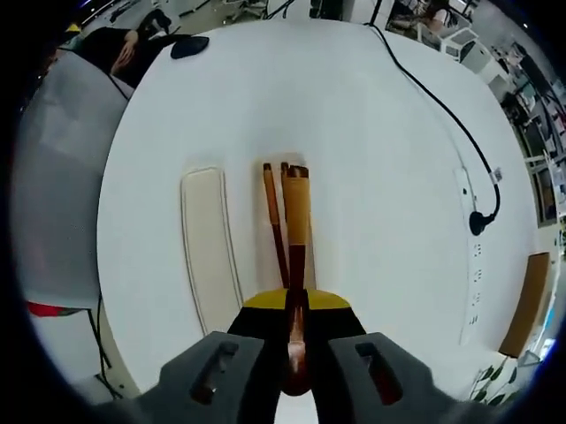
Q: Relative to the camera, is the surface at (161, 72) nearer than the surface at (351, 234)? Return a boolean.
A: False
Q: Relative to the camera, is the surface at (424, 118) nearer than the surface at (138, 189)? Return a boolean.
A: False
Q: Relative to the camera, is the surface at (361, 291) nearer than the surface at (341, 130)? Return a boolean.
A: True
Q: How far does the surface at (250, 194) lie from the point of view of this shot (mm)?
A: 188
Q: Any idea how far the surface at (161, 72) is from the surface at (424, 118) (mm)?
A: 517
Q: Checking: how far is the surface at (341, 130) from the surface at (361, 291) (mm)?
A: 184
Q: how far is it the surface at (250, 194) to the surface at (351, 234)
Use mm.
A: 110
